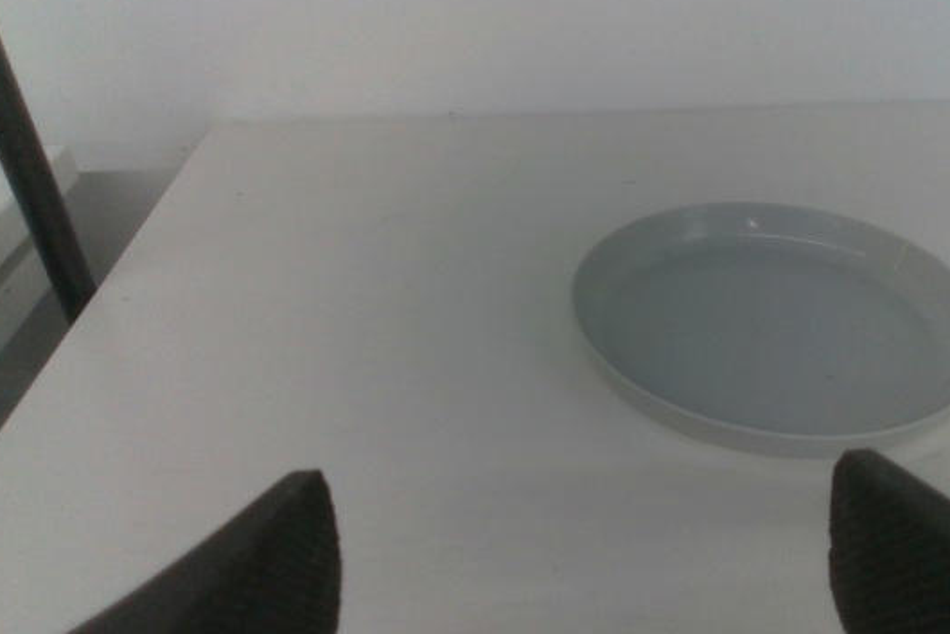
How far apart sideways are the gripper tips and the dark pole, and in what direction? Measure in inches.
left by 9.8 inches
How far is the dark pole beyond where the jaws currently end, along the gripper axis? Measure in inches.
10.8 inches
